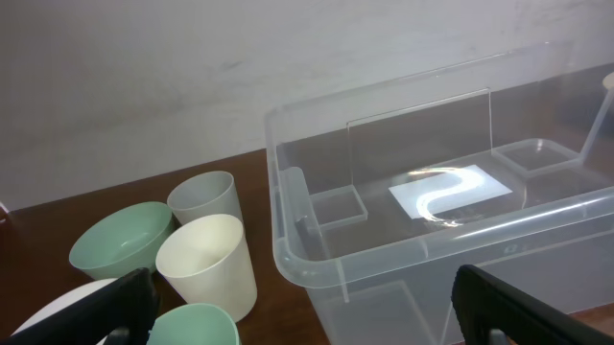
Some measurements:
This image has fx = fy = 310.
The remaining forward travel before the fingers are even with the teal cup at (x=116, y=248) is twenty-six centimetres.
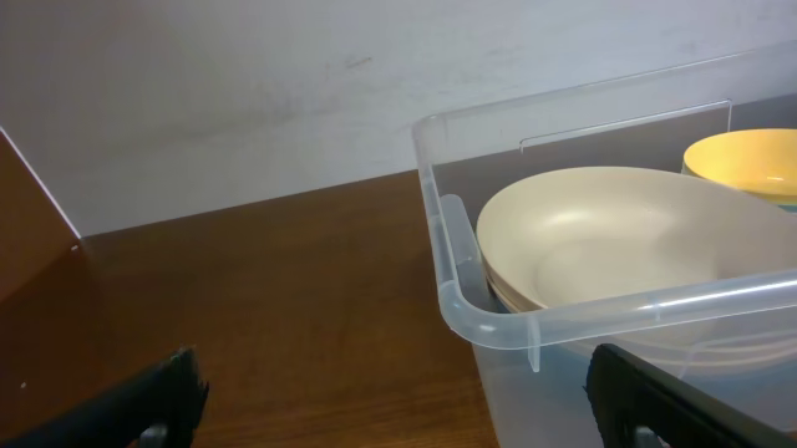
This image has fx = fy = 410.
The remaining forward travel before the fingers are even with the yellow bowl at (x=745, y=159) is twenty-nine centimetres.
